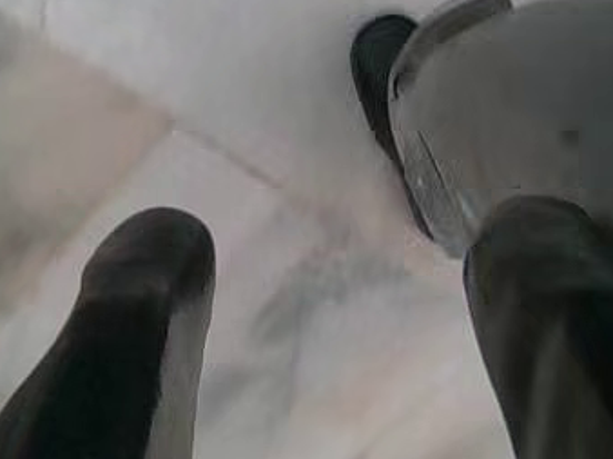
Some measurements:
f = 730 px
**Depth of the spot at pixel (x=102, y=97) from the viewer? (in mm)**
Around 574 mm.

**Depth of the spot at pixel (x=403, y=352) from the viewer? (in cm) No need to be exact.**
Maybe 64 cm.

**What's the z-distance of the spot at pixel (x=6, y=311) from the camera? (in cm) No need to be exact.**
Looks like 62 cm.

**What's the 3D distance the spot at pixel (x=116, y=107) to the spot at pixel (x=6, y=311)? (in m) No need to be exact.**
About 0.20 m apart.

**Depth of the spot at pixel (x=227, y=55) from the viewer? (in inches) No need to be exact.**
The camera is 22 in from the spot at pixel (x=227, y=55).

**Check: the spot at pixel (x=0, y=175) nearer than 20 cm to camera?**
no

